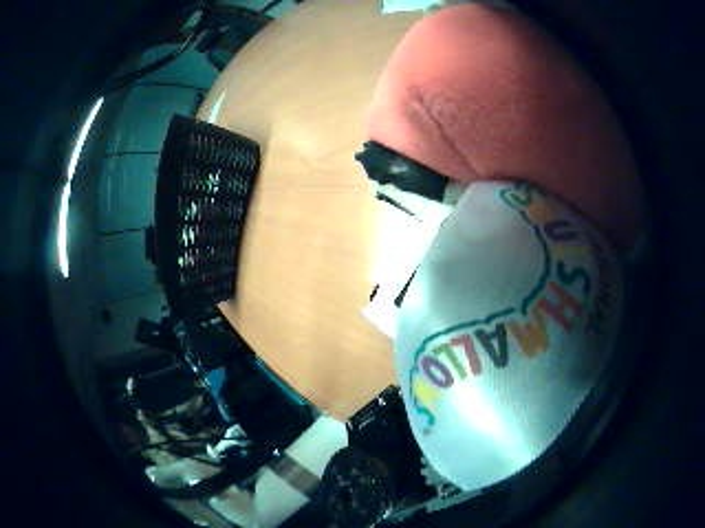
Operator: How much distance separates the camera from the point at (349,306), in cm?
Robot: ~15.2 centimetres
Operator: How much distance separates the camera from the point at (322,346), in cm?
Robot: ~18.0 centimetres
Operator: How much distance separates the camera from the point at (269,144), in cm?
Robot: ~18.6 centimetres
